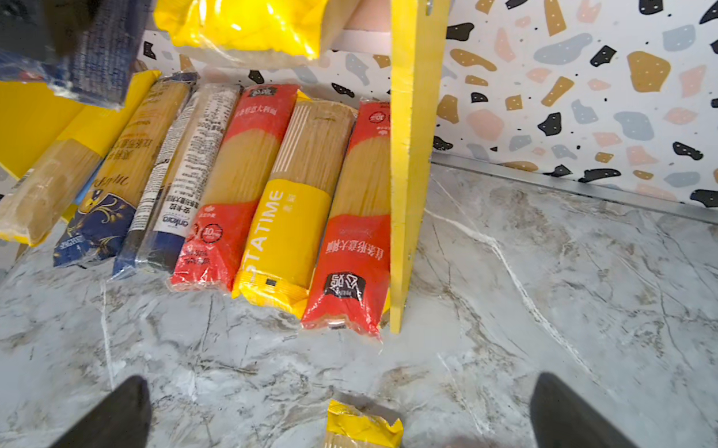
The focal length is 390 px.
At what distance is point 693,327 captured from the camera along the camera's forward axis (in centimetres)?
50.9

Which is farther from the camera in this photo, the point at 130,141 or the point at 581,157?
the point at 581,157

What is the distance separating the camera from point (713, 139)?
1.701 feet

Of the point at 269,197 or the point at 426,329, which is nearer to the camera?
the point at 269,197

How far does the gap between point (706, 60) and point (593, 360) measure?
350 millimetres

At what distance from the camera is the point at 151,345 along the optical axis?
21.01 inches

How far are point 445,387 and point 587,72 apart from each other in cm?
41.2

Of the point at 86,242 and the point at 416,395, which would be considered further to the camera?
the point at 416,395

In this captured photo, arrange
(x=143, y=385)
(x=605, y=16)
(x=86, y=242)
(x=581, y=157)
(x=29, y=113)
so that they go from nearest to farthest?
(x=143, y=385) → (x=86, y=242) → (x=605, y=16) → (x=29, y=113) → (x=581, y=157)

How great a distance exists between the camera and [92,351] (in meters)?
0.534

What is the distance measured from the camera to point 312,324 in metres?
0.369

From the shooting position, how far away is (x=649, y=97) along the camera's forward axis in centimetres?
50.0

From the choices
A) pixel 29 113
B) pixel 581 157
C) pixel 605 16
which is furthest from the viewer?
pixel 581 157

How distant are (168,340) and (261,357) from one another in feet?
0.439

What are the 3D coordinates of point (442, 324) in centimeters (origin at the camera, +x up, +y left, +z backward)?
(-11.8, -10.6, -52.7)

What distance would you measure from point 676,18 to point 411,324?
0.449 metres

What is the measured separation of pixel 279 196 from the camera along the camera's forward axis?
0.417 metres

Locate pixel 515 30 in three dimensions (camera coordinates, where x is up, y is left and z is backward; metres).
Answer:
(0.234, -0.200, -0.482)

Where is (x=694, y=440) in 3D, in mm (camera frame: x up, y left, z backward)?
(-208, -350, -455)

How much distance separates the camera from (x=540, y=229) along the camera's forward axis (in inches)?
23.04

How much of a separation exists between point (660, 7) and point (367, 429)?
536 millimetres

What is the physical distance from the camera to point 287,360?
1.695ft

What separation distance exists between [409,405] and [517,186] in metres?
0.348
